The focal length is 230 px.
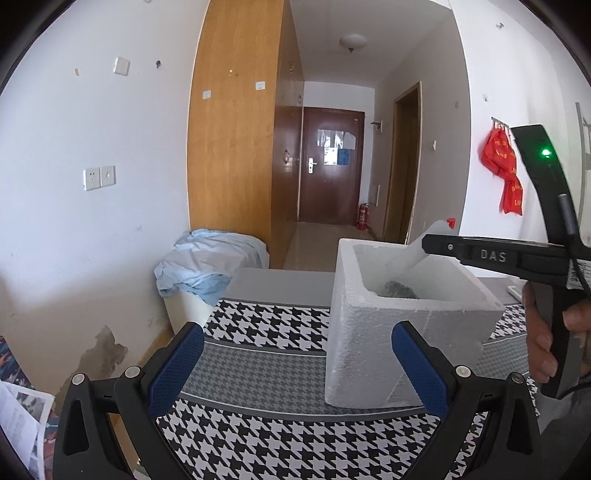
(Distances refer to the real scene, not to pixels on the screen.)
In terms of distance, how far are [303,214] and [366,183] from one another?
4.038 feet

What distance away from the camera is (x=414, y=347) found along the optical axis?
3.30 inches

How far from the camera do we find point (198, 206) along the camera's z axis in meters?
1.426

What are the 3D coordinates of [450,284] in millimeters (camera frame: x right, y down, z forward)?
(208, 37, 256)

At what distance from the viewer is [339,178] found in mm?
3672

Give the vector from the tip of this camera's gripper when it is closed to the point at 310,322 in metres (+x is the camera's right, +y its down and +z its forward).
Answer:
(0.023, 0.083, 0.272)

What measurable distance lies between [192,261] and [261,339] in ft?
3.102

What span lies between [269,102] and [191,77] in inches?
24.19

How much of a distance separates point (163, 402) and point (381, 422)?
25.8 cm

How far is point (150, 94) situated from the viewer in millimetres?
757

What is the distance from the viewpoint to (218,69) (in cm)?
104.1

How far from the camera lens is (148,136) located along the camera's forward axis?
0.864m

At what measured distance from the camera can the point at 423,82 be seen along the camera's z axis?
1432mm

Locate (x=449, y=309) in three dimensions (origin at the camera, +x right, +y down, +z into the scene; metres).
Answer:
(0.132, 0.046, 0.162)

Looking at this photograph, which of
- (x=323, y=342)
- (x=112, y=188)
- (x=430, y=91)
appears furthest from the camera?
(x=430, y=91)

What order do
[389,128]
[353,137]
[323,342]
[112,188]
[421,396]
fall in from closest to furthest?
[421,396] < [323,342] < [112,188] < [389,128] < [353,137]

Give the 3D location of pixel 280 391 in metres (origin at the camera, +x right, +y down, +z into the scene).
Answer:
(-0.021, 0.175, 0.260)

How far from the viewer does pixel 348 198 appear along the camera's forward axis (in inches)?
149.30

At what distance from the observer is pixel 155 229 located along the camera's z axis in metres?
1.078

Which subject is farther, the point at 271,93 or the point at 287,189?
the point at 287,189

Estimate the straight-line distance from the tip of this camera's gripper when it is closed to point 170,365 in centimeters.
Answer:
7.7

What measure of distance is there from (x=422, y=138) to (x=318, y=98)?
7.505 feet

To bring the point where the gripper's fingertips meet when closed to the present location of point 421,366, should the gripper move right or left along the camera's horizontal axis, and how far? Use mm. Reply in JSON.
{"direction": "right", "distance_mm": 51}

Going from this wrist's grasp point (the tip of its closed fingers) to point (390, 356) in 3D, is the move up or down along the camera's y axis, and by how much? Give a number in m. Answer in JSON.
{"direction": "down", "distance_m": 0.059}

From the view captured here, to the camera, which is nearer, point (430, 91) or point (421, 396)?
point (421, 396)

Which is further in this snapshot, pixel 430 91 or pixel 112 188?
pixel 430 91

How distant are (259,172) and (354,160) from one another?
2.752 meters
